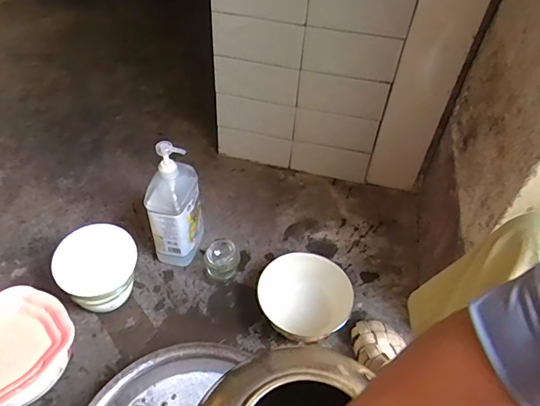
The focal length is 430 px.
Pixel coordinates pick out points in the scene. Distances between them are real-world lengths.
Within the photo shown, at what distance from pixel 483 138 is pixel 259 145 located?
1.878ft

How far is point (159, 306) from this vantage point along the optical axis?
865mm

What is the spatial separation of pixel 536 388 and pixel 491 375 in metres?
0.022

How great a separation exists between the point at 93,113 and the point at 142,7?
0.705 meters

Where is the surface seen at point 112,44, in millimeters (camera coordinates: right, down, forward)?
(-582, -586, 1582)

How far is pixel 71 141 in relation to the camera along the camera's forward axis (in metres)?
1.213

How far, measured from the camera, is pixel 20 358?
696 mm

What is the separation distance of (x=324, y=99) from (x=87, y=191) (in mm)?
619

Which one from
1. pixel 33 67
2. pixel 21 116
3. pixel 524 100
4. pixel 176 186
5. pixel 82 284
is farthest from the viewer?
pixel 33 67

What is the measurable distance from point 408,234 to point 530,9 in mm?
556

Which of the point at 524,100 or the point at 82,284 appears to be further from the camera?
the point at 82,284

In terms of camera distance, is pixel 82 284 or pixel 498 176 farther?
pixel 82 284

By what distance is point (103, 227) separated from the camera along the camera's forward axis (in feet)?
2.643

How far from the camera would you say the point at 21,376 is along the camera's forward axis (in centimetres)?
67.5

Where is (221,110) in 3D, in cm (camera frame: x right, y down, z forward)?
(-12.1, -22.9, 105.9)

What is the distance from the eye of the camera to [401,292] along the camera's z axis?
0.904 meters

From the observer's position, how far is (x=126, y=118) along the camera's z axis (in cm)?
129.0

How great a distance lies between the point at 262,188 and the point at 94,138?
20.69 inches

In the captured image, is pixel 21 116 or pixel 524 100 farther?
pixel 21 116

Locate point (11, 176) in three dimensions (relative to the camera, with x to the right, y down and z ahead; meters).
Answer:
(-0.662, -0.067, 1.096)

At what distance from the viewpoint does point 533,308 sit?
23.4cm

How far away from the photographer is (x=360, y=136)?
1020mm

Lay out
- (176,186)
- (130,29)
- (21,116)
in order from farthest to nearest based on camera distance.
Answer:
(130,29)
(21,116)
(176,186)
